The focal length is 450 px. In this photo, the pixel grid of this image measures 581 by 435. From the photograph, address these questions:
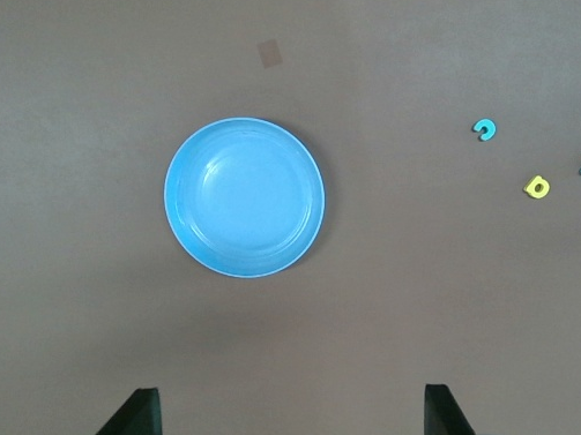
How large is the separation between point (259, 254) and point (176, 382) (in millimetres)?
226

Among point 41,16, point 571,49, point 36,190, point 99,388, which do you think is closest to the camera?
point 571,49

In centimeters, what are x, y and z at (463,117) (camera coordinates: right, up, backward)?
(21.4, 12.4, -54.0)

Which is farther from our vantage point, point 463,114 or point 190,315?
point 190,315

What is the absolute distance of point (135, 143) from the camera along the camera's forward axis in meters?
0.586

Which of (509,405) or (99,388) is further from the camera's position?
(99,388)

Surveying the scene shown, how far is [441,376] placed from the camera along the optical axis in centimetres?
59.6

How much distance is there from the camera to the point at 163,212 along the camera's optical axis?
1.958ft

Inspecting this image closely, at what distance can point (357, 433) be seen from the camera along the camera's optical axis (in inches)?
24.48

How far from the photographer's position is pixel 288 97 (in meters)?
0.557

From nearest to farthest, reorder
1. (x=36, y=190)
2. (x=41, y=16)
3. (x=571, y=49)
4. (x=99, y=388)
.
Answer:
(x=571, y=49) < (x=41, y=16) < (x=36, y=190) < (x=99, y=388)

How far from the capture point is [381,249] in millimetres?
576

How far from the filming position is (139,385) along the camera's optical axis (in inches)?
25.25

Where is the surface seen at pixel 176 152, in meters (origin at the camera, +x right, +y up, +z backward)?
(-0.144, 0.082, -0.582)

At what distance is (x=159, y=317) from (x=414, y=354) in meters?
0.350

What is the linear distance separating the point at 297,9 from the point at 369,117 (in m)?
0.153

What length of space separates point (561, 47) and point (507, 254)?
260 millimetres

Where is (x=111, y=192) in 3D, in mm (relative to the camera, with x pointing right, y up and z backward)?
(-232, 33, -599)

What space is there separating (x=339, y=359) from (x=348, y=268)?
0.130m

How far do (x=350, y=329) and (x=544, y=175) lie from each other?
1.047 ft

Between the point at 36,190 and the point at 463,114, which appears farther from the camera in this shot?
the point at 36,190

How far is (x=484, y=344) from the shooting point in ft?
1.913

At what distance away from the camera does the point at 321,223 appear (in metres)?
0.578
